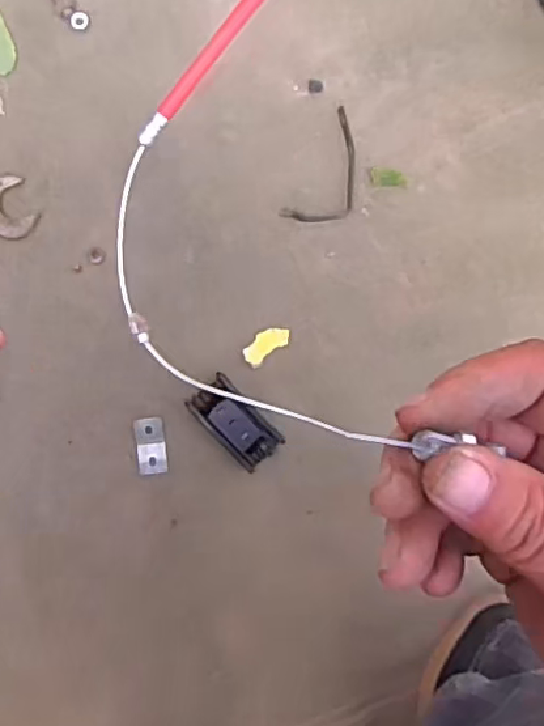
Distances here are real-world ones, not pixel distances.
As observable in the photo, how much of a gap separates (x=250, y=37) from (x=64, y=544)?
49.9cm

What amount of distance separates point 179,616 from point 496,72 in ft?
1.898

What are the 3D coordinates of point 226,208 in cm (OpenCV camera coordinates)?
(-4.3, -14.7, 68.1)

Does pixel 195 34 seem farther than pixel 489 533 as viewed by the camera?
Yes

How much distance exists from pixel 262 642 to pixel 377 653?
101 mm

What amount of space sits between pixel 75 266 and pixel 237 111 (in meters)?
0.210

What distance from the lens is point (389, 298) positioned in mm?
694

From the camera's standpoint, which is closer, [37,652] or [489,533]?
[489,533]

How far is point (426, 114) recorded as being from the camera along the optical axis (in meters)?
0.691

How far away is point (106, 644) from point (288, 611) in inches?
6.50

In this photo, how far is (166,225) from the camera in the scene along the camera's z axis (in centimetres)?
68.3

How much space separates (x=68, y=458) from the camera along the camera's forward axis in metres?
0.669

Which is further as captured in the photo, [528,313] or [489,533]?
[528,313]

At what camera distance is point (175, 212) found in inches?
26.87

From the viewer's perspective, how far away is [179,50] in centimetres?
67.1

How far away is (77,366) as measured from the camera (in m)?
0.667

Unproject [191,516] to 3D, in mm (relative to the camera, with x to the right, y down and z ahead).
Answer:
(-75, 137, 681)

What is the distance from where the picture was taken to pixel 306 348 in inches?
27.07

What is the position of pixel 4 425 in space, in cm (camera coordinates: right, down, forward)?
(-24.5, 5.6, 65.6)

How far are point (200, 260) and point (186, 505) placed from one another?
0.227 m

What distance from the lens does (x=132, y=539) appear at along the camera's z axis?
67.6cm
